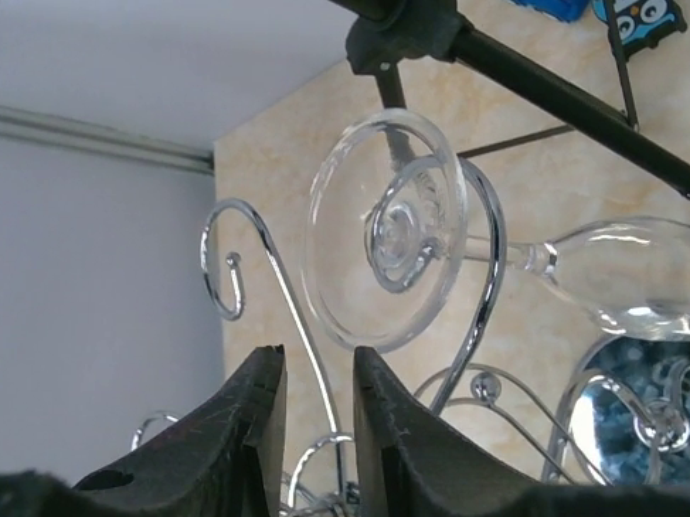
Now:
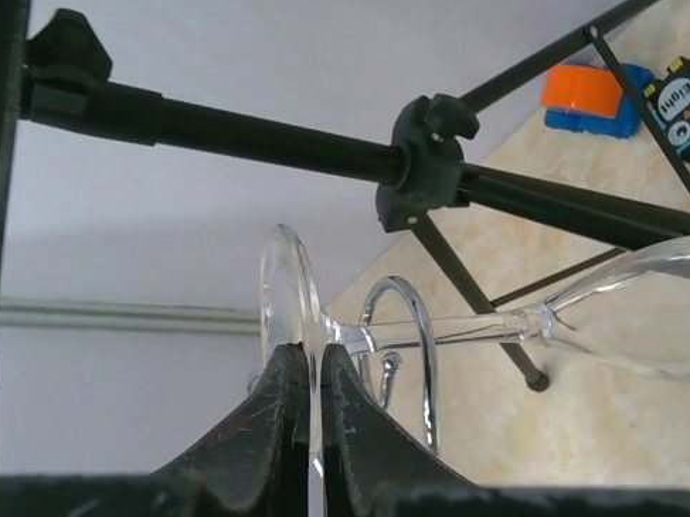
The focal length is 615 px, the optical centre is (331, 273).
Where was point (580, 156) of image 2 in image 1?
[516, 31]
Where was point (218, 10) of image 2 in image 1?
out of view
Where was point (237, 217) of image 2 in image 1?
[138, 23]
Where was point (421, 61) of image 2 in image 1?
out of view
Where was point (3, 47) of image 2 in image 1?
out of view
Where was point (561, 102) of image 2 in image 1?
out of view
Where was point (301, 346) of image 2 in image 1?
moved
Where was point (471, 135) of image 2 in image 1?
out of view
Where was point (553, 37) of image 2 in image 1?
out of view
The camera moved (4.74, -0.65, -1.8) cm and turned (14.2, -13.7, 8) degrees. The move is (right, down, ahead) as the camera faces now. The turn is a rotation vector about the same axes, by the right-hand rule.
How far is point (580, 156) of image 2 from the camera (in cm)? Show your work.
Same point in image 1: (516, 31)
Lens distortion: small
Corrected for the turn = (516, 31) rotated by (-14.2, 13.7, -8) degrees = (644, 146)
Shift in x = 644 - 580 = 64 px
Pixels from centre = 644 - 331 = 313 px
Depth = (focal length * move right - pixels from centre * move ahead) / shift = (615 * 4.74 - 313 * (-1.8)) / 64 = (2915.1 - (-563.4)) / 64 = 3478.5 / 64 = 54.4 cm
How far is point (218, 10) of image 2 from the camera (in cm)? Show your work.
Same point in image 1: out of view, so can't triangulate
Estimated depth ≈ 45.2 cm
